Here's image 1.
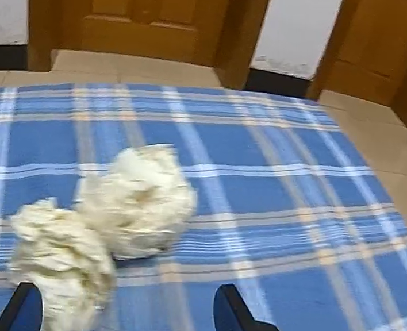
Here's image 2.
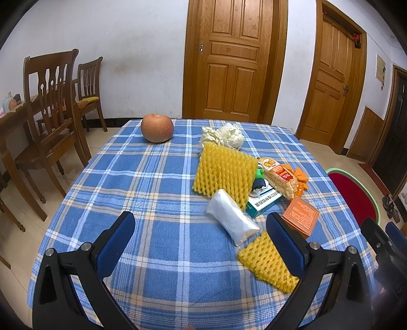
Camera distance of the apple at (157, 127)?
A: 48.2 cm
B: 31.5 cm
B
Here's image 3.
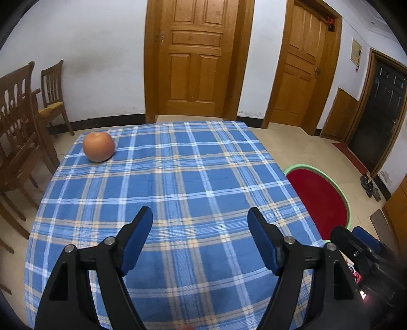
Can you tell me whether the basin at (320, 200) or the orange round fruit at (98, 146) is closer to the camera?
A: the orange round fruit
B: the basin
A
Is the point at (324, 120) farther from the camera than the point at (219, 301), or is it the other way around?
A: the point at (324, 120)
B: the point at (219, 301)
A
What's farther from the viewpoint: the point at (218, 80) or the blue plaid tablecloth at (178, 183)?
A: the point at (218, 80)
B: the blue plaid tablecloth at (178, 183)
A
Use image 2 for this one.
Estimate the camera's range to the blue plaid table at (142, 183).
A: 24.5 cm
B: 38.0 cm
A
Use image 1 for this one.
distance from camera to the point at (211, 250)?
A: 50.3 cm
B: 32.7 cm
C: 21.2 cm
C
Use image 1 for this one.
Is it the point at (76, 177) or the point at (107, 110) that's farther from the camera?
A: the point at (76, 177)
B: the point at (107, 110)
B
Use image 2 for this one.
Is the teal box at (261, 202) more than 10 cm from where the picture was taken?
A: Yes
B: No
A
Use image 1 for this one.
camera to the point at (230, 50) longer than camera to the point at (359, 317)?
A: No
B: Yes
B
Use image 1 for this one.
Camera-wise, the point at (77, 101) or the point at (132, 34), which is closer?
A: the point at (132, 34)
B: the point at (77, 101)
B
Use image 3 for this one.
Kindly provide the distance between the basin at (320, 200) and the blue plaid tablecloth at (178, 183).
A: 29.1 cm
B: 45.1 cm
B
